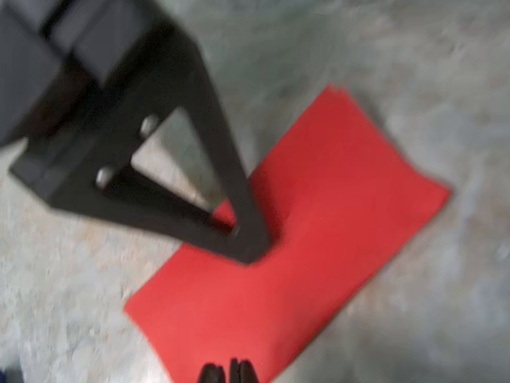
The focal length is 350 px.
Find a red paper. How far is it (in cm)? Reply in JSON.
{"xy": [346, 202], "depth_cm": 13.4}
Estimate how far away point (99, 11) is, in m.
0.074
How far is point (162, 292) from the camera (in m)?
0.148
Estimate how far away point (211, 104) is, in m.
0.105
